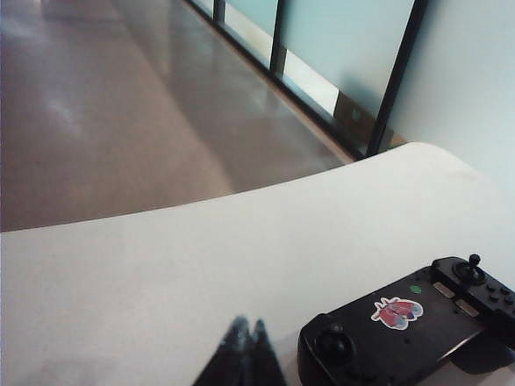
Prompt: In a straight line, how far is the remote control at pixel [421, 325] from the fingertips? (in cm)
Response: 28.8

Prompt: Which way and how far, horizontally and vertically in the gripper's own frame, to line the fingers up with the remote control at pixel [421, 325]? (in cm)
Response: right by 12.1 / down by 19.6

